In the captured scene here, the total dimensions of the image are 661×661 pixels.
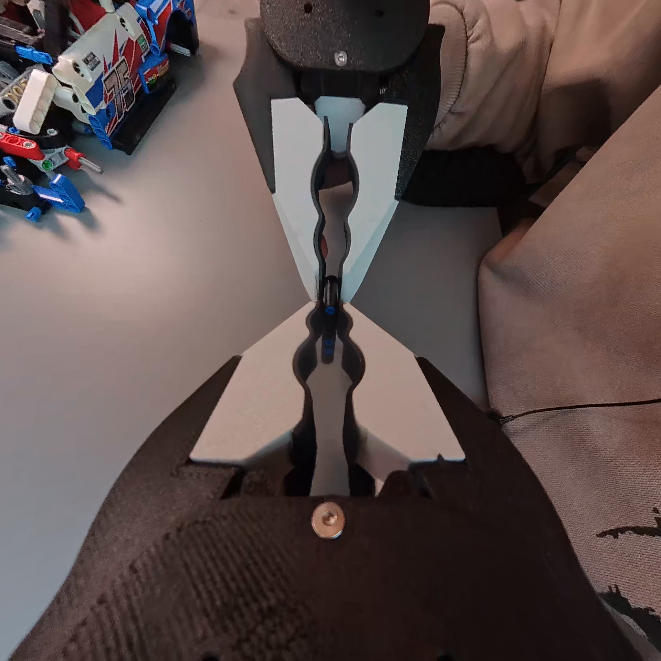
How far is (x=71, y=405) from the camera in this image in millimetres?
145

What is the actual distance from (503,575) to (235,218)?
0.236 meters

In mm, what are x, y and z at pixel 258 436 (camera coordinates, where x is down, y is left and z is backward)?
(26, 18, -69)

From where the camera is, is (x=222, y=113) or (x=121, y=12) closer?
(x=121, y=12)

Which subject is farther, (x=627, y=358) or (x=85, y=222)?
(x=85, y=222)

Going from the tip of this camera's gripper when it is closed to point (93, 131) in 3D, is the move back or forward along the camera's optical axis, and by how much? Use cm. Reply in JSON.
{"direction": "forward", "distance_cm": 5.5}

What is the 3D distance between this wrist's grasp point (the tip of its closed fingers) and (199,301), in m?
0.093

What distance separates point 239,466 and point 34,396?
15.4 centimetres

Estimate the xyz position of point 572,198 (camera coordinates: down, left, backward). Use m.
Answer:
(-0.092, -0.169, -0.194)

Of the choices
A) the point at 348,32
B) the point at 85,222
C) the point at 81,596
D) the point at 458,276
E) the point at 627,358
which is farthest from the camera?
the point at 458,276

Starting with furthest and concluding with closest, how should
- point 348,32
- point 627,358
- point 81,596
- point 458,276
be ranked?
point 458,276 → point 627,358 → point 348,32 → point 81,596

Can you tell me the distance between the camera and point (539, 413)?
172 mm

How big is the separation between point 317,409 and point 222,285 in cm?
10.6

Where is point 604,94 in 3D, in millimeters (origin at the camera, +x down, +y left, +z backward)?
(-188, -218, -221)

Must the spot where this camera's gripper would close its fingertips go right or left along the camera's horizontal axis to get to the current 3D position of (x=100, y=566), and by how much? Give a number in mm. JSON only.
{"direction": "left", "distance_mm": 39}

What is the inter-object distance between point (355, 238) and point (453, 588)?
13.2cm

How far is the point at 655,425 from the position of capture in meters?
0.130

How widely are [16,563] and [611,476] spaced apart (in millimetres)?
277

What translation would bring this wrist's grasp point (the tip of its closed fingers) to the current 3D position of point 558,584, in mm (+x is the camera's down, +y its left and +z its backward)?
(57, -38, 107)

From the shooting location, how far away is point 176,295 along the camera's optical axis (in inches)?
7.15

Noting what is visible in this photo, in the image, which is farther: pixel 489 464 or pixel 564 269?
pixel 564 269

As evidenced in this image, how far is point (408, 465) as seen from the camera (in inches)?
2.50

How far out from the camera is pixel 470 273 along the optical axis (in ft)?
0.836

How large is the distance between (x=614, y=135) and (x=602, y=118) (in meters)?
0.088

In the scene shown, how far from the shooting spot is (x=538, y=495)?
0.058 m

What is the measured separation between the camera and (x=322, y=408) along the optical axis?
0.581 feet

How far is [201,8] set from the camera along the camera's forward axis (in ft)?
1.006
